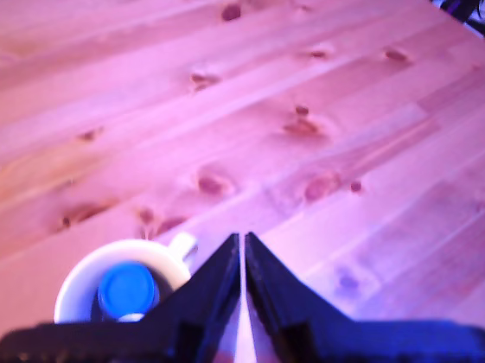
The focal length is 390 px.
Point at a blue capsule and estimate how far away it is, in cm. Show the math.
Position in the image: (125, 289)
Edge pixels: (98, 297), (156, 283)
Span in pixels = sqrt((156 - 98)^2 + (297 - 283)^2) = 60 px
True span ≈ 3.8 cm
Distance = focal length * true span / span in pixels = 390 * 3.8 / 60 = 24.7 cm
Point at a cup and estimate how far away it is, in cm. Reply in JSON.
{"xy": [89, 265], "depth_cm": 25.2}
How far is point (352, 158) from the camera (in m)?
0.424
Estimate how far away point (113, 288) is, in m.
0.257
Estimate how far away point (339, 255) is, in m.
0.356
